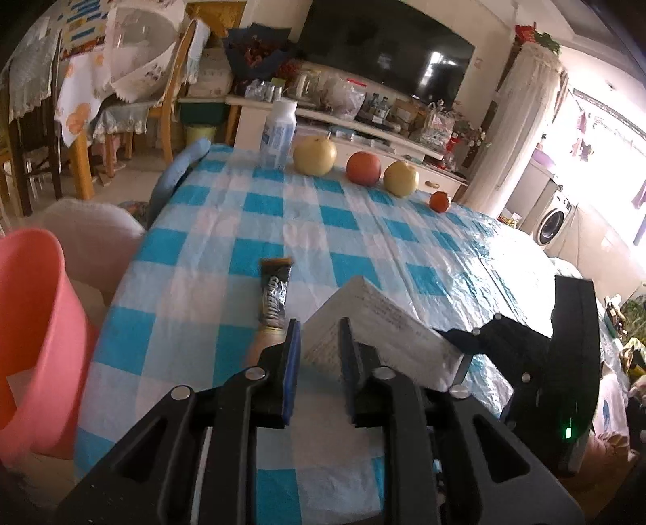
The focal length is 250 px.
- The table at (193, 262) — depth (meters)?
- The depth is 0.224 meters.
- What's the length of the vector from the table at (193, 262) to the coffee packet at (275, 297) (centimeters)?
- 9.4 centimeters
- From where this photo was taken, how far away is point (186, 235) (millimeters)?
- That's 248 millimeters.
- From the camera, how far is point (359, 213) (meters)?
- Approximately 0.394 meters.
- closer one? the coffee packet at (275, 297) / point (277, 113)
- It's the coffee packet at (275, 297).
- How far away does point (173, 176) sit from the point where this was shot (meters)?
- Estimated at 0.329 meters.
